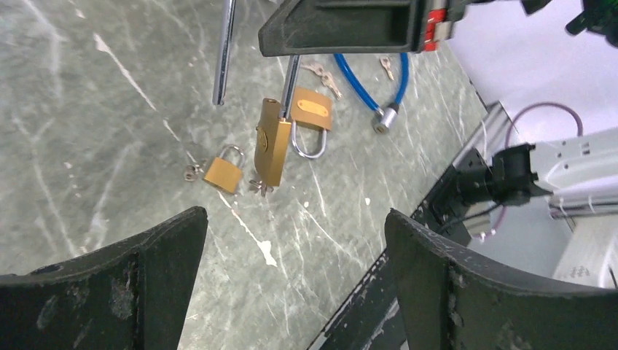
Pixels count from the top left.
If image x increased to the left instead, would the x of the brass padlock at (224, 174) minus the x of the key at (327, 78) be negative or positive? Positive.
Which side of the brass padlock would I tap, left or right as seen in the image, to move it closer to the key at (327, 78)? Left.
